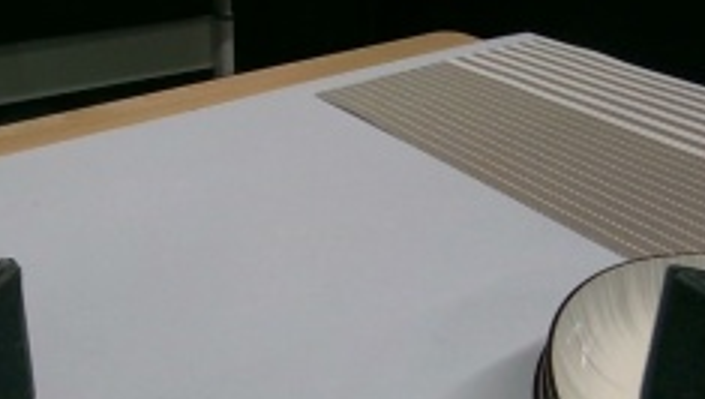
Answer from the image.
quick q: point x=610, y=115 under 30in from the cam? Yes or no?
Yes.

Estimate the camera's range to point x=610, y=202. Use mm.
408mm.

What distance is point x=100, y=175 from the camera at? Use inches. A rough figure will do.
15in.

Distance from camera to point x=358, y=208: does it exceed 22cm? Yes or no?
Yes.

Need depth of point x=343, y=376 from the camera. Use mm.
262mm.

